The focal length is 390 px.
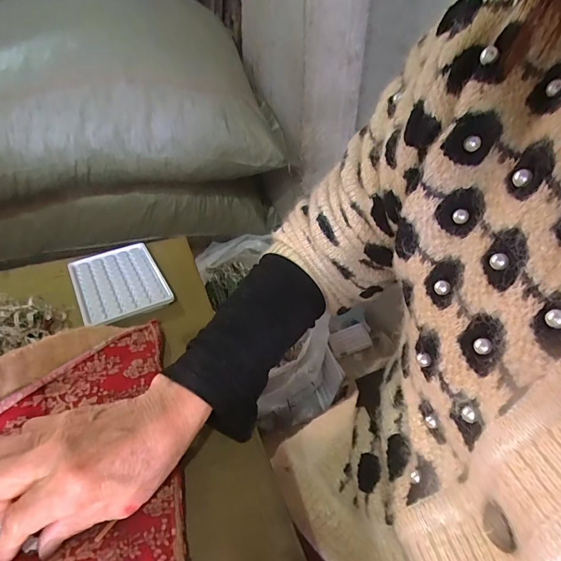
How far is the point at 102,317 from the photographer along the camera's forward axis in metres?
0.423

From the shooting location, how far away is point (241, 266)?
968mm

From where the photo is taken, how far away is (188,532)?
10.66 inches

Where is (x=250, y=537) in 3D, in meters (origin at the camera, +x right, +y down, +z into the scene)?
(-0.021, 0.177, 0.271)

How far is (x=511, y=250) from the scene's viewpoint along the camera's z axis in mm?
179

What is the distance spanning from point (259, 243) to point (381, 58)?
29.52 inches

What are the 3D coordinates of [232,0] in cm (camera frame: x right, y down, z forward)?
(-28.3, -163.8, 229.9)

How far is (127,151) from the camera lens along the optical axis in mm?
1107

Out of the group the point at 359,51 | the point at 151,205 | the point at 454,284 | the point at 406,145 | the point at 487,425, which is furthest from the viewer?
the point at 151,205

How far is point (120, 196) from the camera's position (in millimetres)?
1270

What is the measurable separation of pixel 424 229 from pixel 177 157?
1106 millimetres

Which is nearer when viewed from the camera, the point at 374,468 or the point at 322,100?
the point at 374,468

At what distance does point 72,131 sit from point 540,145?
1084 millimetres

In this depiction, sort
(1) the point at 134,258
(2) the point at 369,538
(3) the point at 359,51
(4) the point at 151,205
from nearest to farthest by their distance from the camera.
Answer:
(2) the point at 369,538 → (1) the point at 134,258 → (3) the point at 359,51 → (4) the point at 151,205

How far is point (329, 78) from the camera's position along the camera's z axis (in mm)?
1270

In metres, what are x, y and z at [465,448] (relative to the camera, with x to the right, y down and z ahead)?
(0.092, 0.084, 0.196)

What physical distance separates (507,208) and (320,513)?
0.290 m

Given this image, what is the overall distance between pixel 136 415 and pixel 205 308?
0.200 meters

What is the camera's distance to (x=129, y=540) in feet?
0.840

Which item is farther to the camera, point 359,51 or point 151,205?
point 151,205

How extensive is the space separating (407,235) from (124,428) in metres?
0.218

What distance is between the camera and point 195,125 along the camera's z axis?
1.293 m

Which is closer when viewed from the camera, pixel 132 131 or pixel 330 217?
pixel 330 217
